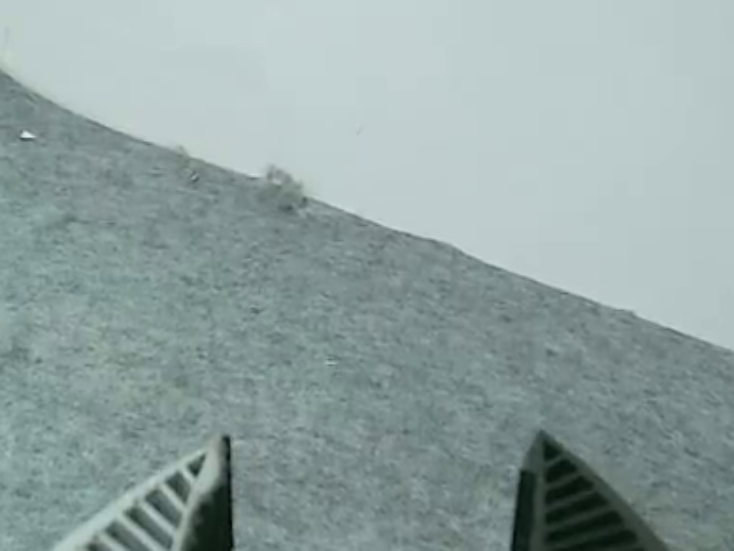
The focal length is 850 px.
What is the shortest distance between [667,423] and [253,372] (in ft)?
0.666

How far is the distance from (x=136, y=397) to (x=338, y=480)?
9.1 centimetres

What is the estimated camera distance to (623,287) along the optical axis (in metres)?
0.522

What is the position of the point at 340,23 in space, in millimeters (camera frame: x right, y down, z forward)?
(-16, -151, 522)

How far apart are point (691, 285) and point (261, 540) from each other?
319 millimetres

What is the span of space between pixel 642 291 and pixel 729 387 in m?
0.082

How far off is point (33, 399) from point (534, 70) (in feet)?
1.053

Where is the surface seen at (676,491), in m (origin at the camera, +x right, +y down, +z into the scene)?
(0.136, 0.095, 0.379)

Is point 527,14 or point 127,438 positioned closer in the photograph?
point 127,438

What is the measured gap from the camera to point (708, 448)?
41.1cm

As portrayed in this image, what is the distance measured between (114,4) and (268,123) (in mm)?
132

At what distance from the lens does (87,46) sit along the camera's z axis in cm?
59.0

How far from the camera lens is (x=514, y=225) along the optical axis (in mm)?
532

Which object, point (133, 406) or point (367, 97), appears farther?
point (367, 97)

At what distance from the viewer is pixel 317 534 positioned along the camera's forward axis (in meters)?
0.306

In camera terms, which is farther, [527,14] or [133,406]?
[527,14]

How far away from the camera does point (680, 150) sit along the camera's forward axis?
0.476 meters

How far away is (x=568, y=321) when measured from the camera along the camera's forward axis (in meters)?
0.474

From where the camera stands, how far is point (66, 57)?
599 mm

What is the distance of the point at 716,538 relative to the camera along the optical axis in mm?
361

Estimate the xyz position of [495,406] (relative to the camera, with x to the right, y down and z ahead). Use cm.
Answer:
(6.0, 6.1, 39.7)
